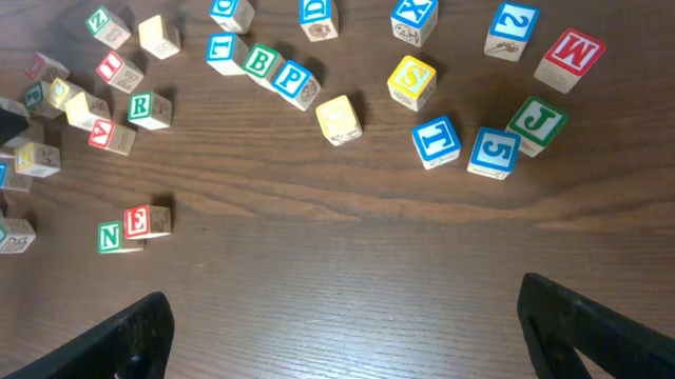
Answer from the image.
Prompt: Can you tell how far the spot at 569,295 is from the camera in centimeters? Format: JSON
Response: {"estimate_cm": 7.7}

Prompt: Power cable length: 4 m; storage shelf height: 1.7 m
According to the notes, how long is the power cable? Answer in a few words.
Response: 4 m

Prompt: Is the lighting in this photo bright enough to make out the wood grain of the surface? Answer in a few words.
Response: Yes, bright enough

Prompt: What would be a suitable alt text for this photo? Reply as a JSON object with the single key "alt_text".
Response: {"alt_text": "Small colourful letter and number blocks scattered on a brown wooden surface, with dark gripper fingers at the edges"}

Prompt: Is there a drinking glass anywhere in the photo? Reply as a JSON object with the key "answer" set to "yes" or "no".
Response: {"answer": "no"}

